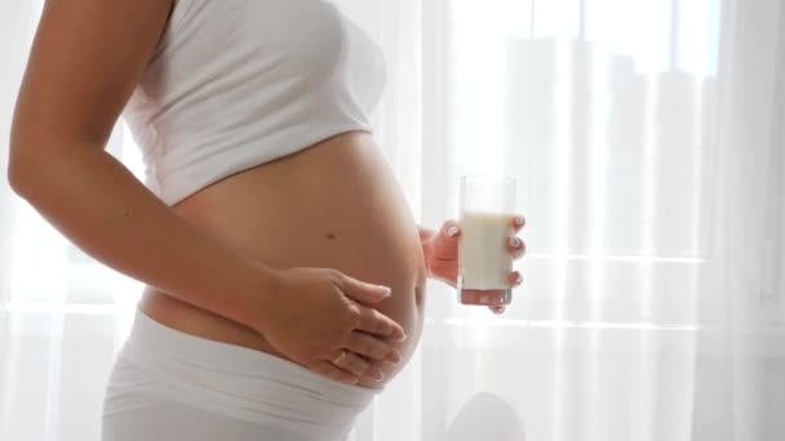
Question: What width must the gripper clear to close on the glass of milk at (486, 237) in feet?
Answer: 0.2 ft

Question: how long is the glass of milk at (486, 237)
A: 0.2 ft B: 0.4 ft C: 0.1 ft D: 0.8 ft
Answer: B

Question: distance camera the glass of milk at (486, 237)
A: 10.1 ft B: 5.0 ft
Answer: B

